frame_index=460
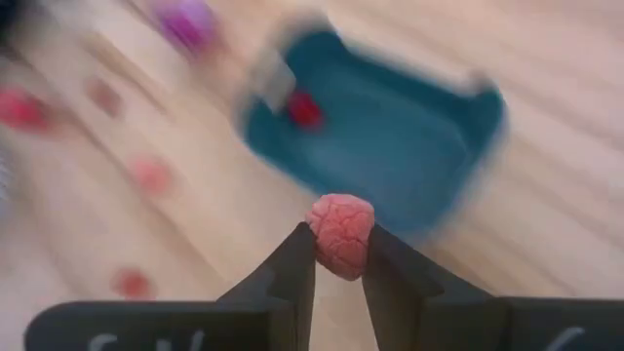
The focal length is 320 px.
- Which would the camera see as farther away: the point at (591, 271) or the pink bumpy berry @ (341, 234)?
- The point at (591, 271)
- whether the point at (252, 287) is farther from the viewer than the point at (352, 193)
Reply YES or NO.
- NO
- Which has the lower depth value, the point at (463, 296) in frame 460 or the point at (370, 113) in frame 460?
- The point at (463, 296) in frame 460
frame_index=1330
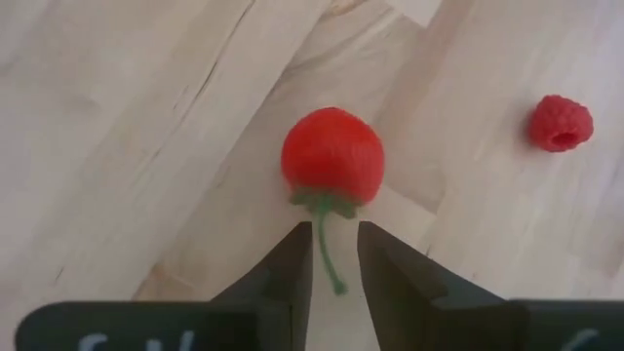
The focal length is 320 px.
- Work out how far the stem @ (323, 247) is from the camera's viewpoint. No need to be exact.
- About 134 mm
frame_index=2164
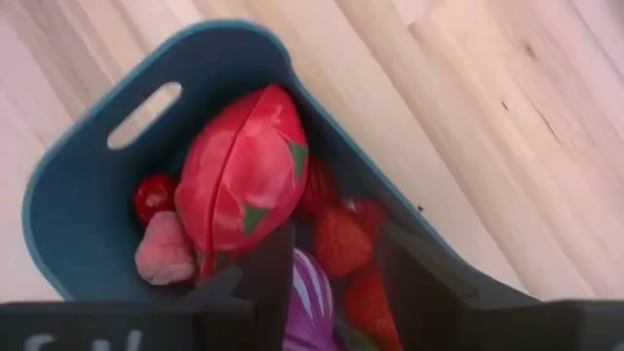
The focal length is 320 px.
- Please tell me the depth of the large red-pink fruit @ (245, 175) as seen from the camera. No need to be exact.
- About 110 mm
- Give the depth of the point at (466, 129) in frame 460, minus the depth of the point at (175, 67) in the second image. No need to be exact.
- 87 mm
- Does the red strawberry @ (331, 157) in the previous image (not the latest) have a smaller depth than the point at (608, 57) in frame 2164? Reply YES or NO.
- YES
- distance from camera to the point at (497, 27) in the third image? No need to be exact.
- About 159 mm
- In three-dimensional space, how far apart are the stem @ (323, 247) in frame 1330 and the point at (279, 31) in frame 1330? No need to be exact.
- About 100 mm
